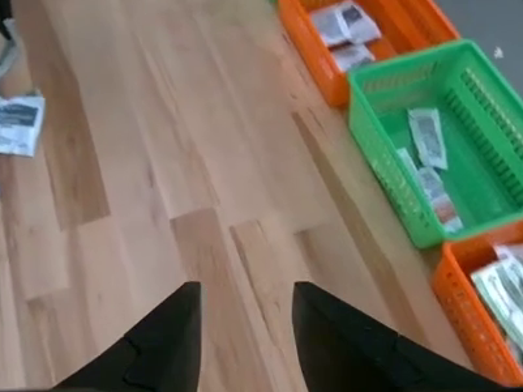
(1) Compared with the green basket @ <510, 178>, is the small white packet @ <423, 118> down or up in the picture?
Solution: up
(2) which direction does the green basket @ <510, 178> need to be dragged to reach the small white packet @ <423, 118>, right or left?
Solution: left
